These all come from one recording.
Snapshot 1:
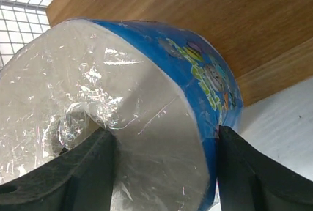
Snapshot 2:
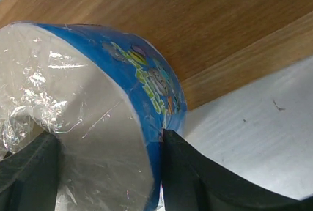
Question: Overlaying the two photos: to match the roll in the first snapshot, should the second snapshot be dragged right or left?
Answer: Right

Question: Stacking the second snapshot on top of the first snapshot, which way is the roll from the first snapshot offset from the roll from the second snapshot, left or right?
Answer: Right

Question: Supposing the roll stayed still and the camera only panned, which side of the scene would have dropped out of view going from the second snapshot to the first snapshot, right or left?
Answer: Right

